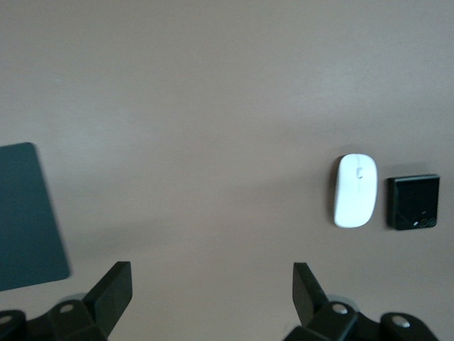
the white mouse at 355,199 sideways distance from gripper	Right 19.5 cm.
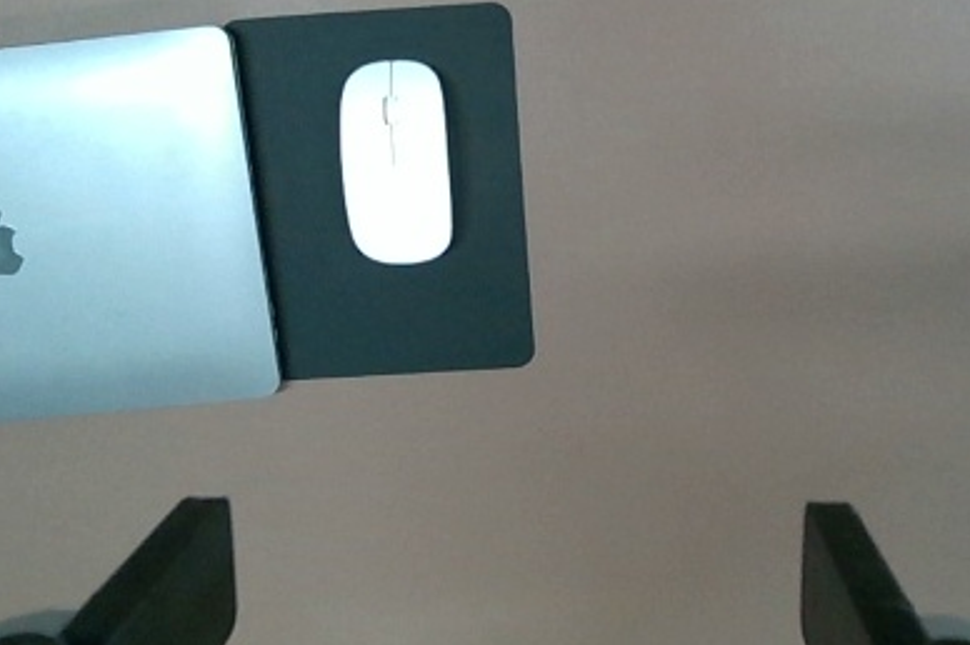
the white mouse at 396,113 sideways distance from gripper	Left 9.1 cm.
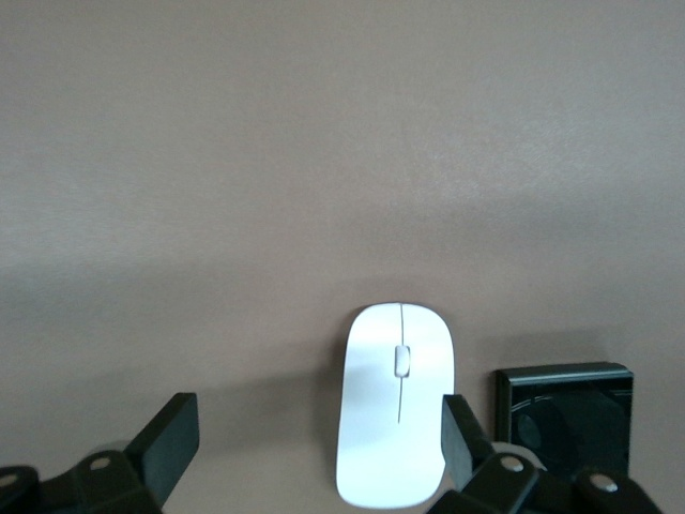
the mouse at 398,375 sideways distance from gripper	Right 3.6 cm.
